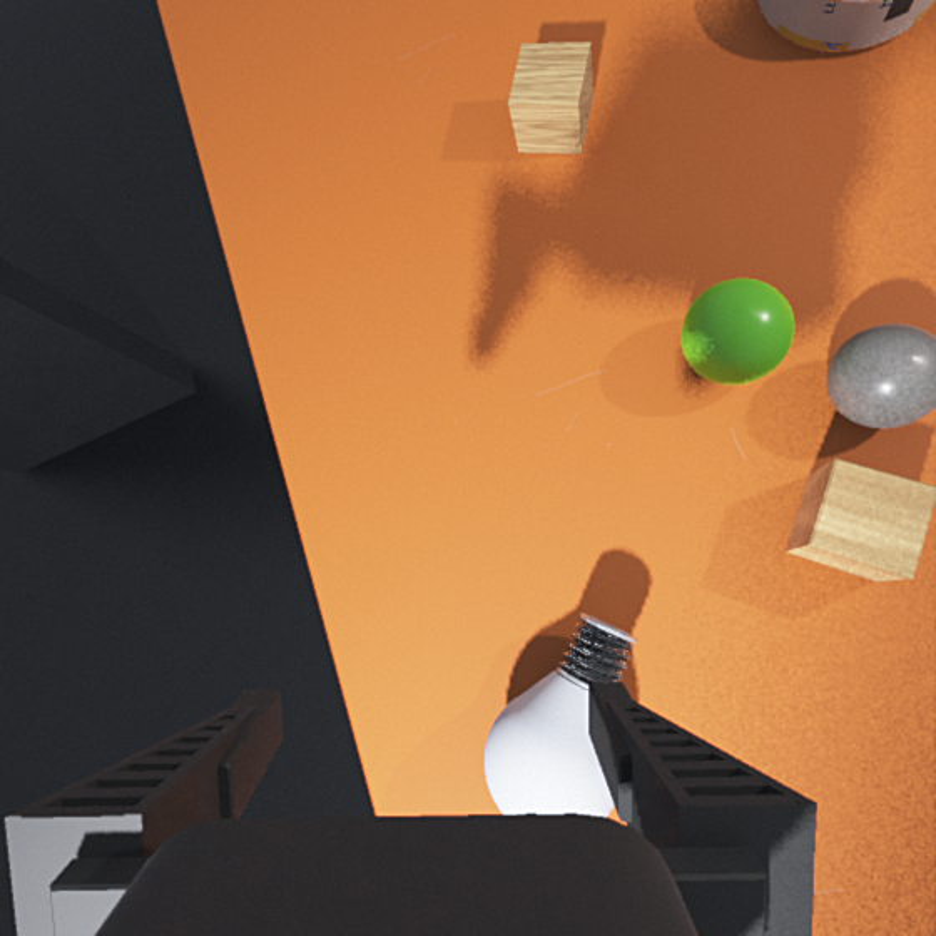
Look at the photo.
Which of the ball located at (x=885, y=376) or the block located at (x=863, y=520) is nearest the gripper's fingertips?
[A] the ball [B] the block
[B]
Which side of the fingers is the ball located at (x=737, y=331) on, and how far over?
[A] 11.7 centimeters to the right [B] 11.7 centimeters to the left
[A]
relative position of the bulb wrt fingertips in gripper coords
[A] 3.9 centimeters to the right, then 4.8 centimeters down, then 7.7 centimeters forward [B] 3.9 centimeters to the left, then 4.8 centimeters up, then 7.7 centimeters forward [C] 3.9 centimeters to the right, then 4.8 centimeters up, then 7.7 centimeters forward [D] 3.9 centimeters to the left, then 4.8 centimeters down, then 7.7 centimeters forward
[A]
